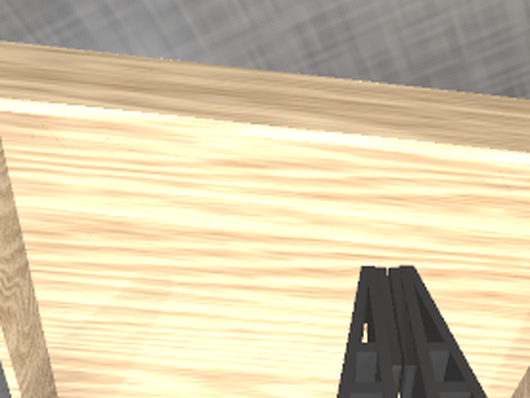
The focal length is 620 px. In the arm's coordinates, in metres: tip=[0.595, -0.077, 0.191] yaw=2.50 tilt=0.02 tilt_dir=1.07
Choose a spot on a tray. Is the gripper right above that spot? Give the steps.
Tray: at (257, 247)
Where the gripper would land: (351, 49)
Error right in the picture ≈ -0.041 m
Error up in the picture ≈ -0.096 m
Picture right, in the arm's axes = (cos(yaw), sin(yaw)) = (cos(2.50), sin(2.50)) = (-0.801, 0.598)
Picture up, in the arm's axes = (-sin(yaw), cos(yaw)) = (-0.598, -0.801)
Move = error right · picture right + error up · picture up = -0.041 · (-0.801, 0.598) + (-0.096) · (-0.598, -0.801) = (0.090, 0.052) m
New position = tip + move = (0.595, -0.077) + (0.090, 0.052) = (0.685, -0.025) m
Distance to move = √(0.090² + 0.052²) = 0.104 m
Lined up (within 0.02 m)? 0.104 ≥ 0.02, so no
